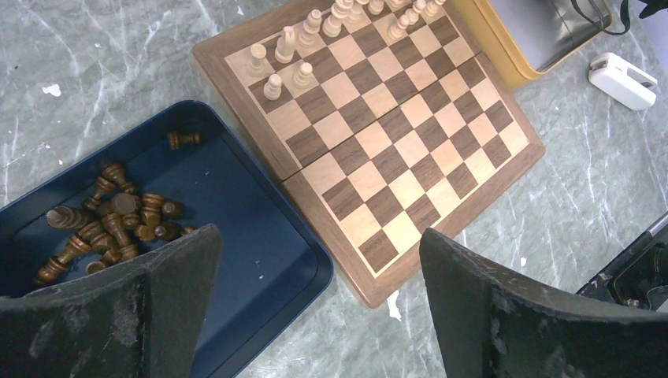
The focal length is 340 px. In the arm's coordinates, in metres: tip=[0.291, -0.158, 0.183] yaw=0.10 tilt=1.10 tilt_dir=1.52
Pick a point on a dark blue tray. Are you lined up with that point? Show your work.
Dark blue tray: pixel (274, 273)
Spot straight below the gripper: (270, 243)
Gap right in the image: about 0.005 m
Gap up in the image: about -0.027 m
Image right, in the arm's axes = (cos(yaw), sin(yaw)) = (cos(0.10), sin(0.10)) = (0.995, 0.100)
Image up, in the arm's axes = (-sin(yaw), cos(yaw)) = (-0.100, 0.995)
Move = gap right * image right + gap up * image up = 0.005 * (0.995, 0.100) + (-0.027) * (-0.100, 0.995) = (0.008, -0.026) m
Goal = tip + move = (0.291, -0.158) + (0.008, -0.026) = (0.299, -0.184) m
Length of the move = sqrt(0.008^2 + (-0.026)^2) = 0.027 m
Lined up (within 0.02 m)? 0.027 >= 0.02, so no
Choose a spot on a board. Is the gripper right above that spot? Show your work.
Board: pixel (402, 138)
Spot straight below the gripper: (270, 243)
Gap right in the image: about 0.125 m
Gap up in the image: about 0.109 m
Image right, in the arm's axes = (cos(yaw), sin(yaw)) = (cos(0.10), sin(0.10)) = (0.995, 0.100)
Image up, in the arm's axes = (-sin(yaw), cos(yaw)) = (-0.100, 0.995)
Move = gap right * image right + gap up * image up = 0.125 * (0.995, 0.100) + 0.109 * (-0.100, 0.995) = (0.113, 0.121) m
Goal = tip + move = (0.291, -0.158) + (0.113, 0.121) = (0.404, -0.037) m
Length of the move = sqrt(0.113^2 + 0.121^2) = 0.166 m
Lined up (within 0.02 m)? 0.166 >= 0.02, so no
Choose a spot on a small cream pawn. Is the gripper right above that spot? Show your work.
Small cream pawn: pixel (272, 87)
Spot straight below the gripper: (270, 243)
Gap right in the image: about -0.011 m
Gap up in the image: about 0.131 m
Image right, in the arm's axes = (cos(yaw), sin(yaw)) = (cos(0.10), sin(0.10)) = (0.995, 0.100)
Image up, in the arm's axes = (-sin(yaw), cos(yaw)) = (-0.100, 0.995)
Move = gap right * image right + gap up * image up = -0.011 * (0.995, 0.100) + 0.131 * (-0.100, 0.995) = (-0.024, 0.129) m
Goal = tip + move = (0.291, -0.158) + (-0.024, 0.129) = (0.267, -0.029) m
Length of the move = sqrt((-0.024)^2 + 0.129^2) = 0.131 m
Lined up (within 0.02 m)? 0.131 >= 0.02, so no
